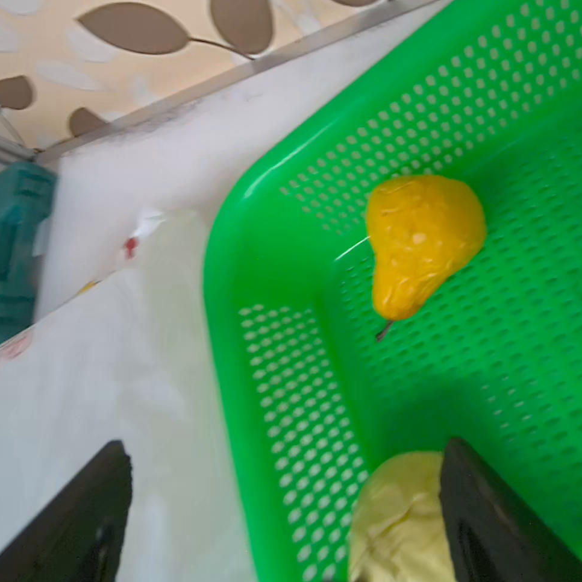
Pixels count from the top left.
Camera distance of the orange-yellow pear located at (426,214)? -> Close to 22.2 centimeters.
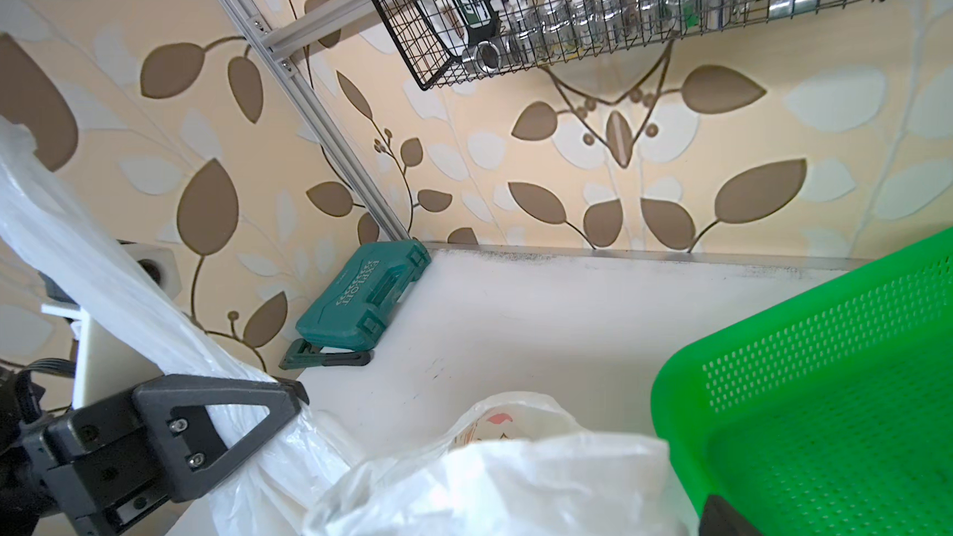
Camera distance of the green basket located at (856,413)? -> Close to 34.6 centimeters.
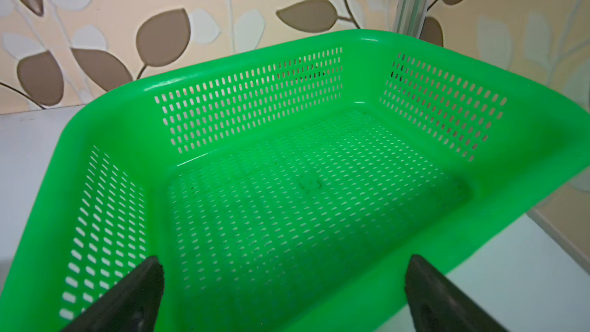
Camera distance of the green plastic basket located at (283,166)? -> Close to 28.3 centimeters.
